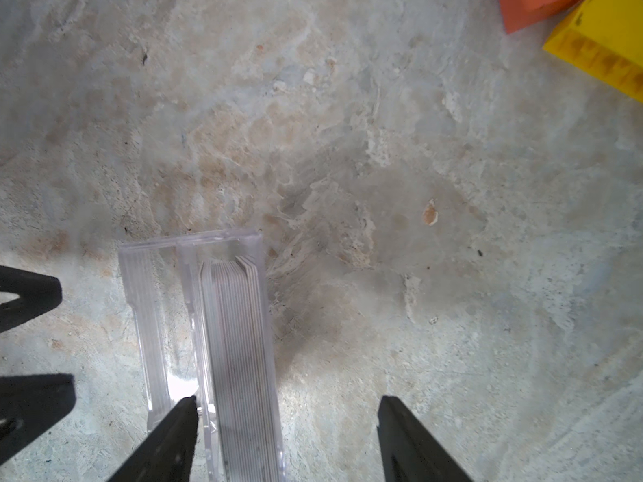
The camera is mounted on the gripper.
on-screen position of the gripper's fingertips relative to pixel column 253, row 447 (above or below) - above
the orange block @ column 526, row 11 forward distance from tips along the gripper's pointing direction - 9 cm
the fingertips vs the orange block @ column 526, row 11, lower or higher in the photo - lower
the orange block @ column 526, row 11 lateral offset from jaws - right: 11 cm
